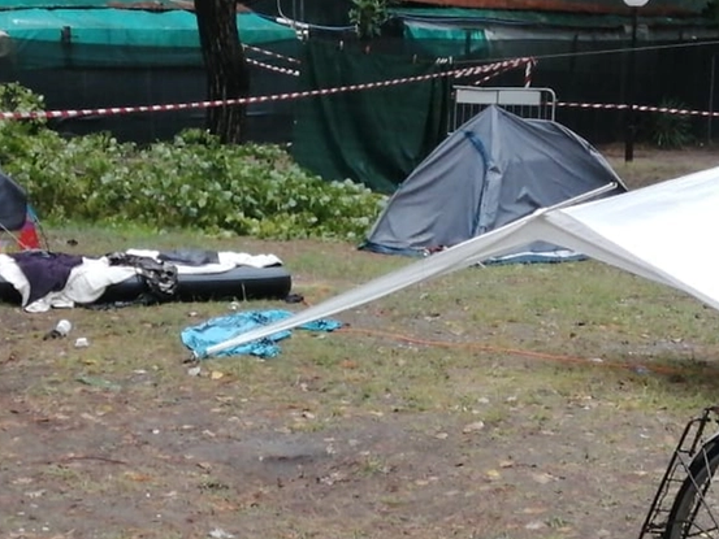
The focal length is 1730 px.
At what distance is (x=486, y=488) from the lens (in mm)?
7003

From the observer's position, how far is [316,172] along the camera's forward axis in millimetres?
19969

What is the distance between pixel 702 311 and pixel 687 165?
13333 mm

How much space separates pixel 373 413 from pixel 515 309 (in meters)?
3.35

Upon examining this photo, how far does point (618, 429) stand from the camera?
26.5ft

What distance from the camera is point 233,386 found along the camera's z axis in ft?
28.9

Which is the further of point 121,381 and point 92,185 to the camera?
point 92,185

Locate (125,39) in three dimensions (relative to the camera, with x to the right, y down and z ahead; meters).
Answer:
(-3.42, -3.36, 25.08)

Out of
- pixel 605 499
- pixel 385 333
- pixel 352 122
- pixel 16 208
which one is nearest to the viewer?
pixel 605 499

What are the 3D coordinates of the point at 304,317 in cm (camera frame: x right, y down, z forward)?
(-29, 26, 921)

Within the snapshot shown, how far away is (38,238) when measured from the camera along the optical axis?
13.6 metres

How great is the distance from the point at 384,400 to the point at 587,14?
74.3ft

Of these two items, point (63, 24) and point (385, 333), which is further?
point (63, 24)

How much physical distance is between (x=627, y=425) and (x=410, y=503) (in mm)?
1732

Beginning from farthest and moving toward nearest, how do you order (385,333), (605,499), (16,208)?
(16,208)
(385,333)
(605,499)

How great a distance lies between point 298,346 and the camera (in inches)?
389

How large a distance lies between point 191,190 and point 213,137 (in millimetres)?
1604

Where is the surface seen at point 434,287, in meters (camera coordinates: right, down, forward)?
(0.54, 0.13, 12.41)

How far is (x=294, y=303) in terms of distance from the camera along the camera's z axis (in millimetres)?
11450

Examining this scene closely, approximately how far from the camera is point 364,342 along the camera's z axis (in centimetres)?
1010

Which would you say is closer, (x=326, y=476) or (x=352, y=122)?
(x=326, y=476)

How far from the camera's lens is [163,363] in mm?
9327

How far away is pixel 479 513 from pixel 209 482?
1.12 meters
